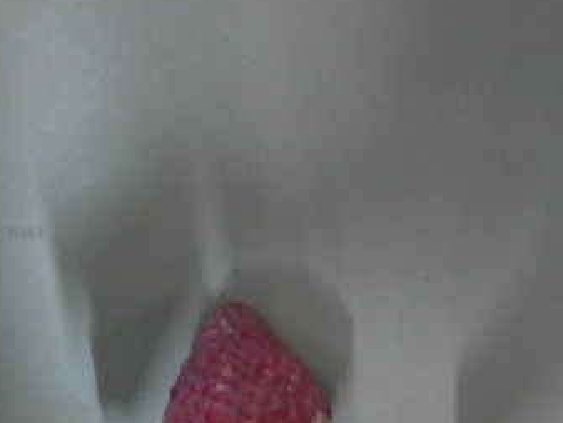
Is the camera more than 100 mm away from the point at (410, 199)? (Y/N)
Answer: Y.
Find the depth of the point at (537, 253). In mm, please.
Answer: Approximately 155 mm.
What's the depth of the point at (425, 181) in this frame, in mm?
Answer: Approximately 150 mm.
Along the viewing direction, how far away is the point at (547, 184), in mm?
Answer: Approximately 151 mm.
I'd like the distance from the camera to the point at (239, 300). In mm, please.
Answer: Approximately 157 mm.
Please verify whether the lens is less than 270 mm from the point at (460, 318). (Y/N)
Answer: Y.
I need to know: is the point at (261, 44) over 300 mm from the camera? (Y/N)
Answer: N.
